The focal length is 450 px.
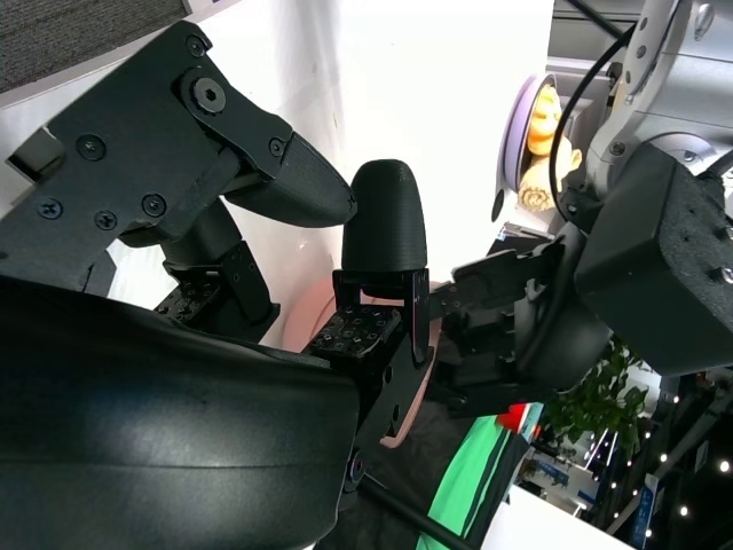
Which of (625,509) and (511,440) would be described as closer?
(511,440)

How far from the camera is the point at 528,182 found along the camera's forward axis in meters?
0.68

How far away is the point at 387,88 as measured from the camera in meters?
0.37

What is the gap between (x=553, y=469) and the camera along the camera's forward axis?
4.68 meters

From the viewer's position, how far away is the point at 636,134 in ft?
0.64

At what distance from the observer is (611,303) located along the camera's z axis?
0.475ft

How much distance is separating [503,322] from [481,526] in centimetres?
109.2

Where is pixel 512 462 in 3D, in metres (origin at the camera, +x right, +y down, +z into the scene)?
(0.375, 0.483, 1.176)

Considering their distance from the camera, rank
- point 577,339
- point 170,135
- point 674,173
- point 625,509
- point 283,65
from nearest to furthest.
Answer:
point 170,135, point 674,173, point 577,339, point 283,65, point 625,509

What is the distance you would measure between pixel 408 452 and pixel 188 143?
2.740 feet

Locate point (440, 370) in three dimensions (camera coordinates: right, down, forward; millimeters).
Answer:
(45, 59, 287)

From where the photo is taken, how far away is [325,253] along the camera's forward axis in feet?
1.22

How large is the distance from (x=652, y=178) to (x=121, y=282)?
233 millimetres

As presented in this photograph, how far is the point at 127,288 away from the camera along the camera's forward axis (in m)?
0.22

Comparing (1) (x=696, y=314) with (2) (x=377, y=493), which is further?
(2) (x=377, y=493)

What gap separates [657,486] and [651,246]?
608.3cm

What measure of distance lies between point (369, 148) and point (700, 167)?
9.55 inches

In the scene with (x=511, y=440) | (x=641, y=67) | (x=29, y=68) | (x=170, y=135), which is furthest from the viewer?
(x=511, y=440)

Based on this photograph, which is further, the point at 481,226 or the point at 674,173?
the point at 481,226

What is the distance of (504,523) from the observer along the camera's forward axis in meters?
1.67

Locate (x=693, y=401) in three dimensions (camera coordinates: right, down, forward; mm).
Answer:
(3453, 1317, 4757)

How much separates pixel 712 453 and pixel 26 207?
6.10 m

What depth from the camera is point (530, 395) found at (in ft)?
0.86
